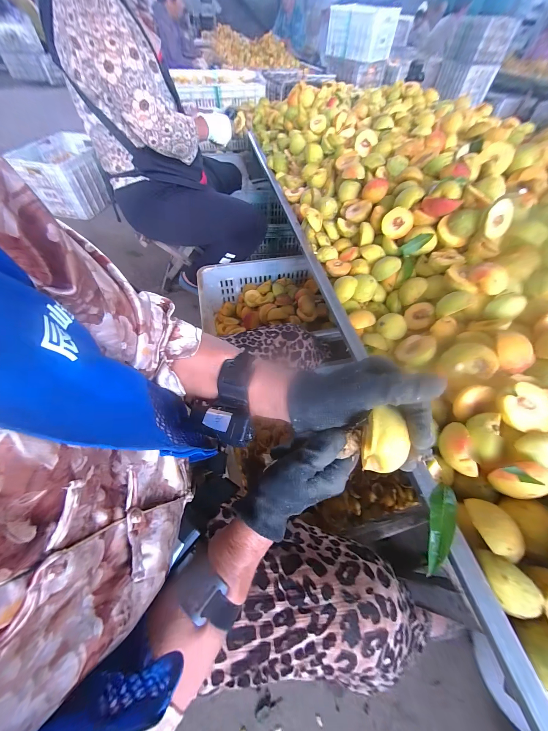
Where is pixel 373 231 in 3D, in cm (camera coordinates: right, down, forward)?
(22.3, -30.1, 55.8)

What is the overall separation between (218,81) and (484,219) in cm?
161.3

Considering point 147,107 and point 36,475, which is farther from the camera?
point 147,107

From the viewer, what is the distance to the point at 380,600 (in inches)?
10.11

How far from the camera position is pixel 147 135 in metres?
0.67

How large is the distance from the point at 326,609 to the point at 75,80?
1163 mm

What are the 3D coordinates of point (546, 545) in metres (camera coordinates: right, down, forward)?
(0.296, 0.194, 0.269)

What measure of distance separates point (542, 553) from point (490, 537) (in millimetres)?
69

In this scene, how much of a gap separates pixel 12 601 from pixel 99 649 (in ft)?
0.20

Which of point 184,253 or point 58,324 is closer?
point 58,324

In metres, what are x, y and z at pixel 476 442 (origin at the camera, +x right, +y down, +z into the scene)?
(0.248, 0.094, 0.304)

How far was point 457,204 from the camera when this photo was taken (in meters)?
0.48

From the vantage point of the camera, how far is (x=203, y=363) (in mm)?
272

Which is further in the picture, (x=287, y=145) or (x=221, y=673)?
(x=287, y=145)

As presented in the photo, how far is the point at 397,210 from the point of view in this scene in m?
0.52

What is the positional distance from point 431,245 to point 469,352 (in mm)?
273

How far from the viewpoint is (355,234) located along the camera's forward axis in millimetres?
590

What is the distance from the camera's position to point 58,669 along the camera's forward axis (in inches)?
4.64

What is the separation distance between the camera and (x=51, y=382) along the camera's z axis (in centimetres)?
13.1

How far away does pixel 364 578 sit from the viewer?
272 mm

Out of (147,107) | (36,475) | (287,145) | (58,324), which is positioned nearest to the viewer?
(36,475)

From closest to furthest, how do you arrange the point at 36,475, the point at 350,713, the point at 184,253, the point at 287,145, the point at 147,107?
1. the point at 36,475
2. the point at 350,713
3. the point at 147,107
4. the point at 287,145
5. the point at 184,253

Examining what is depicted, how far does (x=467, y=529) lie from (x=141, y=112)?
1061 mm
